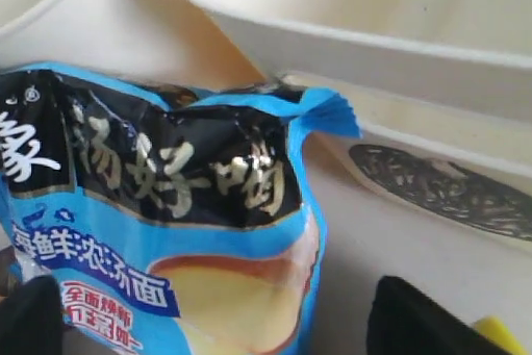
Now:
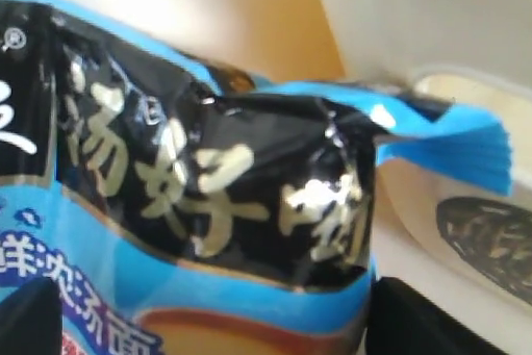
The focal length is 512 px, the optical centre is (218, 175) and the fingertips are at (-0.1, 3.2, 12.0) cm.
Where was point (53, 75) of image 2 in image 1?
[62, 113]
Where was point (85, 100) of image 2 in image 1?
[86, 128]
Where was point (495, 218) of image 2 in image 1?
[378, 156]
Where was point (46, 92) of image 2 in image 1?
[59, 126]
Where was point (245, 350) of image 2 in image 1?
[222, 277]
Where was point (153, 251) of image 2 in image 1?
[148, 220]
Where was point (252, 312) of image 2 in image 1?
[219, 250]
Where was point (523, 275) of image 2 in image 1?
[423, 194]
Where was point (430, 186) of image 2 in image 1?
[338, 143]
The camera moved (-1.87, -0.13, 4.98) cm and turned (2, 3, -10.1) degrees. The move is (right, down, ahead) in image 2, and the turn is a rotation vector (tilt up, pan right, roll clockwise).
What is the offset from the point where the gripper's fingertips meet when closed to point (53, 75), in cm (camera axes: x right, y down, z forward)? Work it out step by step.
Same point in image 1: (62, 113)
Lens distortion: small
Without the rotation = (62, 113) rotated by (-2, -3, 10.1) degrees = (45, 101)
Parallax in y = 101 - 75 = 26 px
Pixels from centre = 101 - 175 = -74 px
Depth = (focal length * move down - pixels from centre * move ahead) / parallax = (512 * (-0.13) - (-74) * 4.98) / 26 = (-66.56 - (-368.52)) / 26 = 301.96 / 26 = 11.6 cm
Right of the camera = (x - centre x) * depth / focal length = (53 - 218) * 11.6 / 512 = -3.7 cm
Down from the camera = (y - centre y) * depth / focal length = (75 - 175) * 11.6 / 512 = -2.3 cm
Offset = (right, down, depth) - fingertips = (-3.7, -2.3, 11.6) - (-0.1, 3.2, 12.0) = (-3.6, -5.5, -0.4) cm
Would the fingertips close on that exact spot? no
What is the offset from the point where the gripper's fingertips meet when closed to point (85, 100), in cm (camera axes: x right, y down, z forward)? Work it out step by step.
Same point in image 1: (86, 128)
Lens distortion: small
Without the rotation = (86, 128) rotated by (-2, -3, 10.1) degrees = (67, 120)
Parallax in y = 120 - 100 = 20 px
Pixels from centre = 120 - 175 = -55 px
Depth = (focal length * move down - pixels from centre * move ahead) / parallax = (512 * (-0.13) - (-55) * 4.98) / 20 = (-66.56 - (-273.9)) / 20 = 207.34 / 20 = 10.4 cm
Right of the camera = (x - centre x) * depth / focal length = (85 - 218) * 10.4 / 512 = -2.7 cm
Down from the camera = (y - centre y) * depth / focal length = (100 - 175) * 10.4 / 512 = -1.5 cm
Offset = (right, down, depth) - fingertips = (-2.7, -1.5, 10.4) - (-0.1, 3.2, 12.0) = (-2.6, -4.7, -1.6) cm
Would the fingertips close on that exact spot? no
